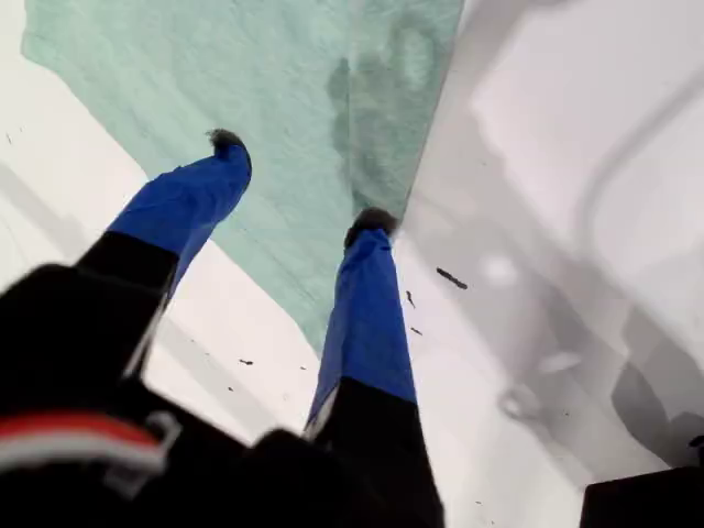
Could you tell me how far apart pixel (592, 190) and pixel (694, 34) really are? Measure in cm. 5.6 cm
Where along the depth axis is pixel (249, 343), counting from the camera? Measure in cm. 31.7 cm
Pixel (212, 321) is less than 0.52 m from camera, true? yes
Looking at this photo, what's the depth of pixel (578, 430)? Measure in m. 0.235 m
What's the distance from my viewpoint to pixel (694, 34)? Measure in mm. 165 mm
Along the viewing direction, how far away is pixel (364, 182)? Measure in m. 0.235 m
